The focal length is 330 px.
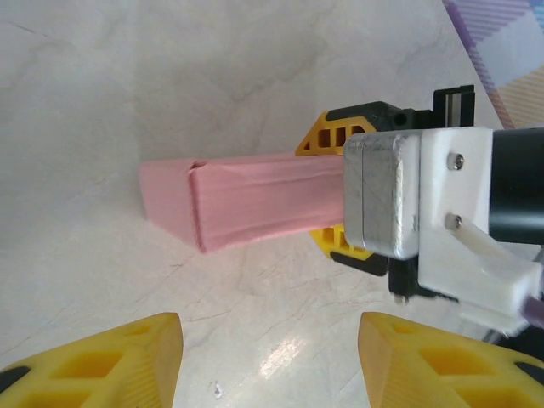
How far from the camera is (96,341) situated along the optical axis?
0.240 feet

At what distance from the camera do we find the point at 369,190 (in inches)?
4.36

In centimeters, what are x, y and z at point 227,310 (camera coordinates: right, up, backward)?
(-3.0, -7.9, -25.1)

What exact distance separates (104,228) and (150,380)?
0.174m

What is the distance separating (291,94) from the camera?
0.331 meters

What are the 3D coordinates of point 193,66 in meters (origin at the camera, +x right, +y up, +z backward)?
(-0.063, 0.118, -0.283)

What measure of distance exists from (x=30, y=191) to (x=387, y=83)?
1.282 ft

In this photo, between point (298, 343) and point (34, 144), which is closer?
point (34, 144)

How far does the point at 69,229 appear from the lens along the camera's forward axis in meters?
0.212

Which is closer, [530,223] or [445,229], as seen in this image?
[445,229]

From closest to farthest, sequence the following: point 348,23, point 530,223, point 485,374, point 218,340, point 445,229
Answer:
point 485,374
point 445,229
point 530,223
point 218,340
point 348,23

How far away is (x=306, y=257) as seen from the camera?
0.973ft

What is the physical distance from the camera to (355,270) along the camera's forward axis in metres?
0.321

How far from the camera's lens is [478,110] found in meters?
0.519

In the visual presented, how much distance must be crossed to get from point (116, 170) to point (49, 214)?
0.165 feet

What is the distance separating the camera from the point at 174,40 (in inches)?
11.03

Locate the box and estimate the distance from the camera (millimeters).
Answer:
[246, 204], 157 millimeters

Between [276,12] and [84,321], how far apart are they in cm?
33.3
